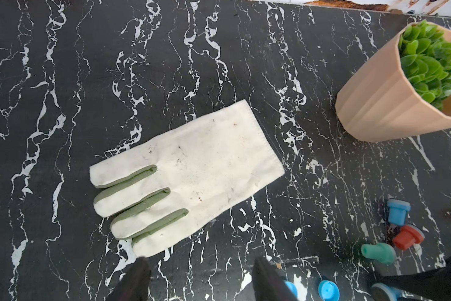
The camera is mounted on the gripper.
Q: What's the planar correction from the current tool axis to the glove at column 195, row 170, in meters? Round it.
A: left by 0.01 meters, down by 0.06 meters
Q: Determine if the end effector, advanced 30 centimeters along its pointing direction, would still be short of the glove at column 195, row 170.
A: no
